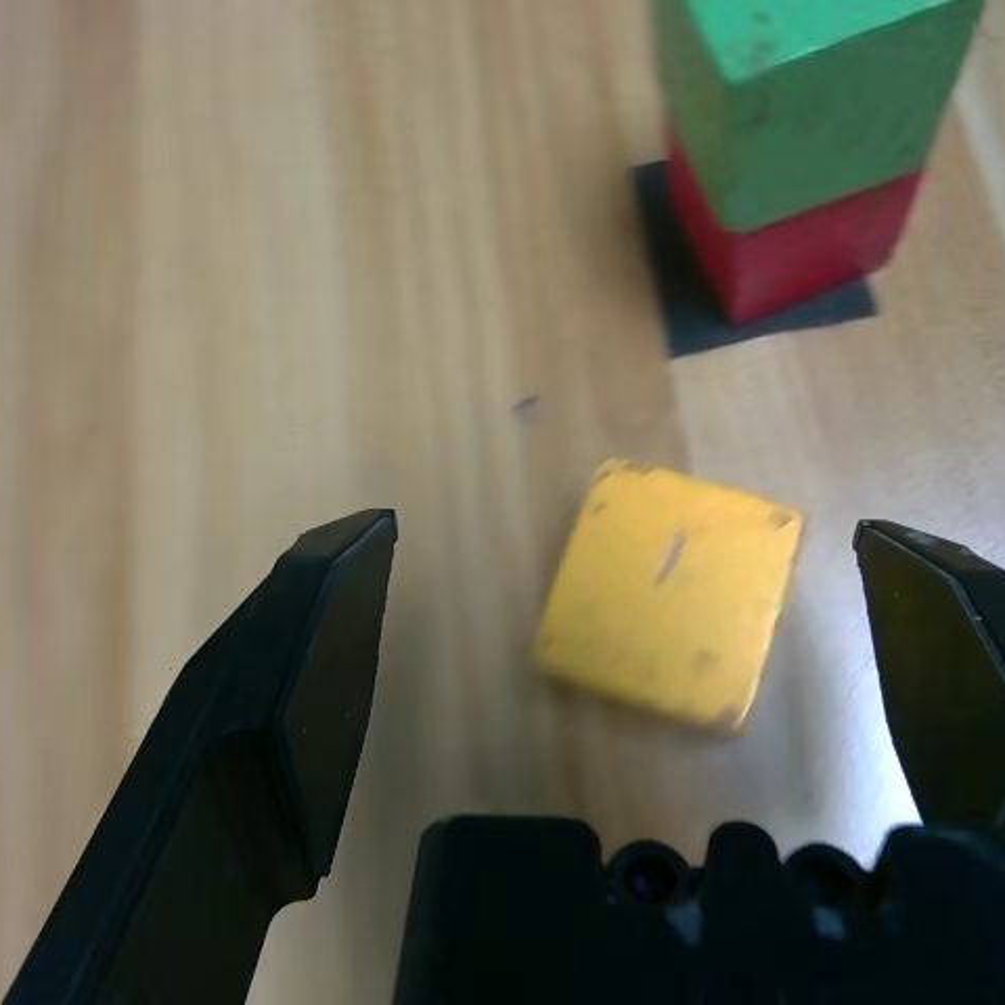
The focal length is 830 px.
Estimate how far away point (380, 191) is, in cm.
21.8
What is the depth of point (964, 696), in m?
0.09
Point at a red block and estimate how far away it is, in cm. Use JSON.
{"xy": [794, 260], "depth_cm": 16.9}
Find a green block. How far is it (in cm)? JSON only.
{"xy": [805, 103], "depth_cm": 12.6}
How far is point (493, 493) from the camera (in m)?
0.19
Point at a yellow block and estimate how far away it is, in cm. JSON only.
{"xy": [668, 591], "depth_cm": 13.6}
